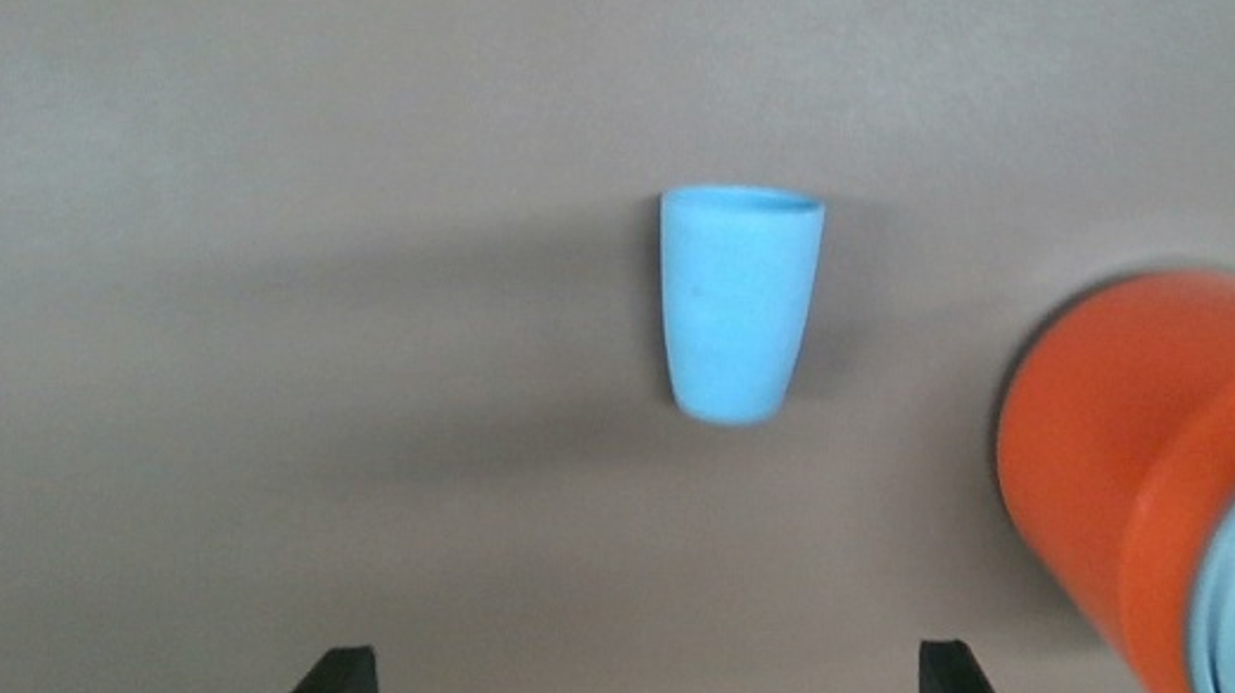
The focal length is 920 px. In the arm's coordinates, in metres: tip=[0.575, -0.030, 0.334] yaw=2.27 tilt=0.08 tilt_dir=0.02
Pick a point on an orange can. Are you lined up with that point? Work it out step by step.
Orange can: pixel (1231, 456)
Going straight down, the gripper lands at: (710, 350)
Offset right in the picture: about 0.178 m
Offset up in the picture: about -0.012 m
Picture right, in the arm's axes = (cos(yaw), sin(yaw)) = (cos(2.27), sin(2.27)) = (-0.644, 0.765)
Picture up, in the arm's axes = (-sin(yaw), cos(yaw)) = (-0.765, -0.644)
Move = offset right * picture right + offset up * picture up = 0.178 * (-0.644, 0.765) + (-0.012) * (-0.765, -0.644) = (-0.105, 0.144) m
Goal = tip + move = (0.575, -0.030) + (-0.105, 0.144) = (0.470, 0.114) m
Distance to move = sqrt((-0.105)^2 + 0.144^2) = 0.178 m
Lined up (within 0.02 m)? 0.178 >= 0.02, so no
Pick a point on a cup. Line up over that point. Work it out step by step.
Cup: pixel (739, 243)
Going straight down, the gripper lands at: (710, 350)
Offset right in the picture: about 0.014 m
Offset up in the picture: about 0.051 m
Picture right, in the arm's axes = (cos(yaw), sin(yaw)) = (cos(2.27), sin(2.27)) = (-0.644, 0.765)
Picture up, in the arm's axes = (-sin(yaw), cos(yaw)) = (-0.765, -0.644)
Move = offset right * picture right + offset up * picture up = 0.014 * (-0.644, 0.765) + 0.051 * (-0.765, -0.644) = (-0.048, -0.022) m
Goal = tip + move = (0.575, -0.030) + (-0.048, -0.022) = (0.527, -0.052) m
Distance to move = sqrt((-0.048)^2 + (-0.022)^2) = 0.053 m
Lined up to begin with (within 0.02 m)? 0.053 >= 0.02, so no
